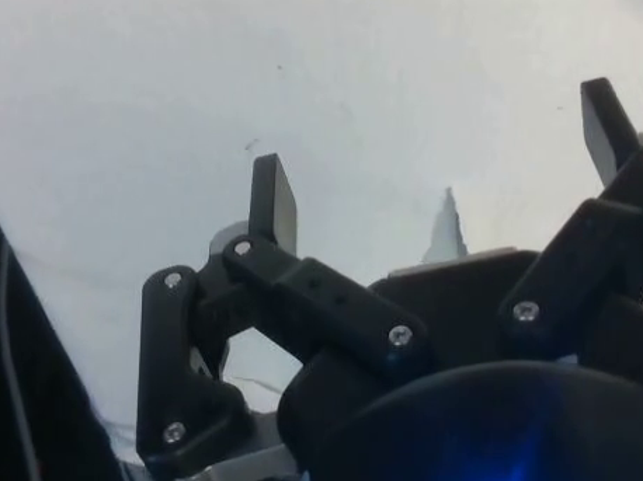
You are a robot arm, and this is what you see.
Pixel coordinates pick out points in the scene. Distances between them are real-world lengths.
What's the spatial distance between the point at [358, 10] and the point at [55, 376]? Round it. 87cm
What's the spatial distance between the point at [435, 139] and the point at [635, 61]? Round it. 14cm
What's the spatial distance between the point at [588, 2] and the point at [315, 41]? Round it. 18cm
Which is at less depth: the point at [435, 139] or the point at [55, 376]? the point at [435, 139]
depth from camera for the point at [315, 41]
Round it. 58cm
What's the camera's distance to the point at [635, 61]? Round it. 58cm
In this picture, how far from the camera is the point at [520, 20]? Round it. 56cm
